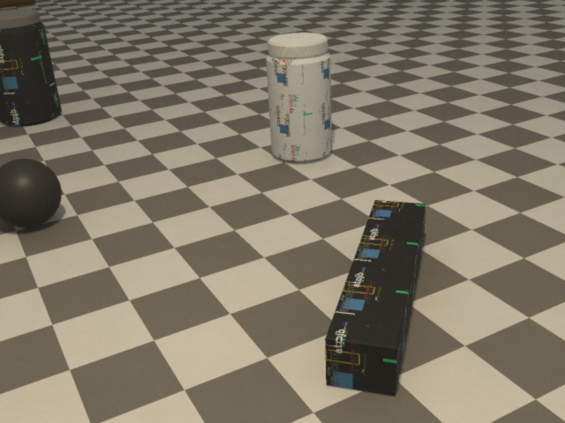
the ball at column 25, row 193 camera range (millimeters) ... 588
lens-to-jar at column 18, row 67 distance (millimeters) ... 874
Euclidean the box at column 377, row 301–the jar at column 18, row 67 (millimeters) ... 669
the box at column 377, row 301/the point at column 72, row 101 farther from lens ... point at column 72, row 101
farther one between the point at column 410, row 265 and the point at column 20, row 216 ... point at column 20, row 216
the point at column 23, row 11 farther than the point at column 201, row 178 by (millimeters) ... 182
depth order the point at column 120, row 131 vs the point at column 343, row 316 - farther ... point at column 120, row 131
